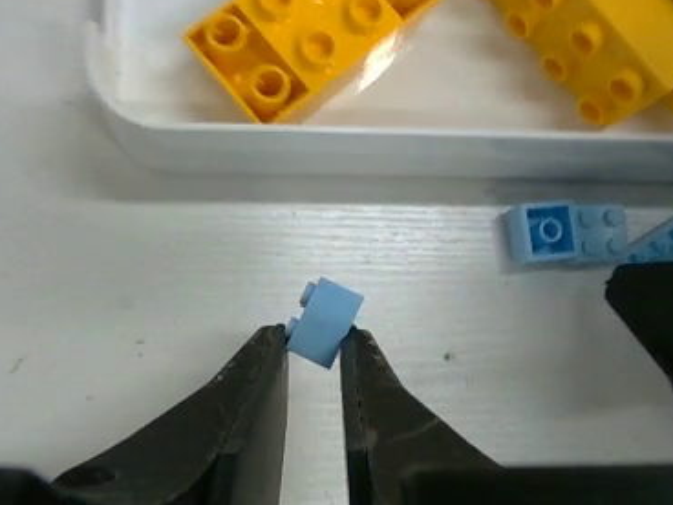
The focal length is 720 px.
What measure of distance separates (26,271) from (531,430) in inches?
5.44

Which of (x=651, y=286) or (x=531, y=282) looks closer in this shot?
(x=651, y=286)

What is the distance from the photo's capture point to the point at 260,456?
0.10 m

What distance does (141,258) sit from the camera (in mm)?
183

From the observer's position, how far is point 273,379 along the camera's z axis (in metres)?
0.12

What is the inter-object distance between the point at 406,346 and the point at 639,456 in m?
0.07

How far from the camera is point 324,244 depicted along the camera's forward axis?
0.19m

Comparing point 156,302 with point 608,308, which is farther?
point 608,308

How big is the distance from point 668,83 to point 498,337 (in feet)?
0.26

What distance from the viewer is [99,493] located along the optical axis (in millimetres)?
68

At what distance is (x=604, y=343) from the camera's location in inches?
7.92

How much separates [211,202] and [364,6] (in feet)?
0.21

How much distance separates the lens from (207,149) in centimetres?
16.7

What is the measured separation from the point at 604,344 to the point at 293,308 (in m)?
0.09

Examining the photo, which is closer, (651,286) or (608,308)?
(651,286)

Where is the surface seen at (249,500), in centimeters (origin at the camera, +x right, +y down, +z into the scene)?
(-1.1, 3.1, 8.9)

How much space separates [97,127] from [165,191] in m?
0.02

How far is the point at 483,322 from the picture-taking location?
196 millimetres

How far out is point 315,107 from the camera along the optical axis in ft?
0.61

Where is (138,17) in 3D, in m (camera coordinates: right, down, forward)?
(-0.052, -0.062, 0.190)

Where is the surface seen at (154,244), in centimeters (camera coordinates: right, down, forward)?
(-4.6, -0.2, 18.4)
